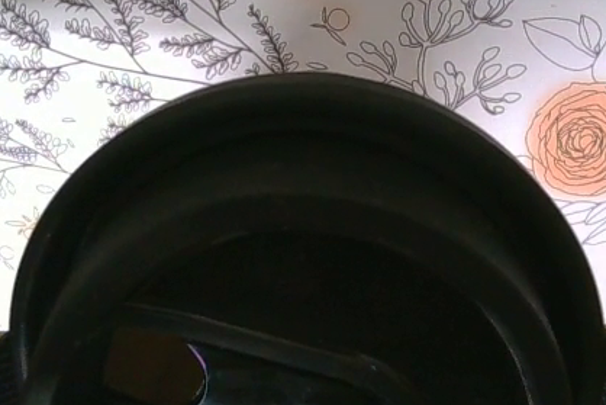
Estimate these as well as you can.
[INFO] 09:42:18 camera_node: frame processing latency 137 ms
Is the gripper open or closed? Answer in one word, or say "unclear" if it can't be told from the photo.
Unclear
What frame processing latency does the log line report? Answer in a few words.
137 ms
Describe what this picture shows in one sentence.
A large, round black object with a raised inner ridge fills most of the view, against a white surface printed with line-drawn plants and an orange flower.
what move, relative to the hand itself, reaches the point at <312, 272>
0.0 centimetres right, then 2.4 centimetres up, then 0.8 centimetres back
